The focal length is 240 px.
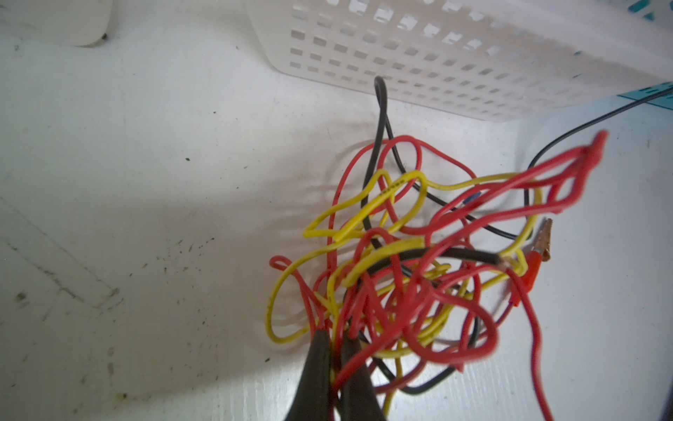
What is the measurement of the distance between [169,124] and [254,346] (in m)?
0.127

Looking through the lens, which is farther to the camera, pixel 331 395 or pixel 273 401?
pixel 273 401

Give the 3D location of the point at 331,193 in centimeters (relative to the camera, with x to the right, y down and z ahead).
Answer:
(-0.3, -1.0, 15.2)

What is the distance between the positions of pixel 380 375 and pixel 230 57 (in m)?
0.208

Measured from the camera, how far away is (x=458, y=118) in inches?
7.42

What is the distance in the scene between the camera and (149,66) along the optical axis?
13.8 centimetres

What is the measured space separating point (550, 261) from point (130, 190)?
294 mm

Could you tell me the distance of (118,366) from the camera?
11.3 cm

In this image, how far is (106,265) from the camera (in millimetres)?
118

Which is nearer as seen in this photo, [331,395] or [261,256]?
[331,395]

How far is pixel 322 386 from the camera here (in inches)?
2.56

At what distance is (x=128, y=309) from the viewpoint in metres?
0.118

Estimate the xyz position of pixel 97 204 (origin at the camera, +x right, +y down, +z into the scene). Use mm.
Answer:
(-124, -3, 121)

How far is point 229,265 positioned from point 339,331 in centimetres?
7.7

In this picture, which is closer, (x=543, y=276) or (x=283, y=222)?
(x=283, y=222)

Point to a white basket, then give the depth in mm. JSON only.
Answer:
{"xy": [436, 54], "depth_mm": 113}

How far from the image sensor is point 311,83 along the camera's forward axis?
0.532ft

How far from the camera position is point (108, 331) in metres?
0.114
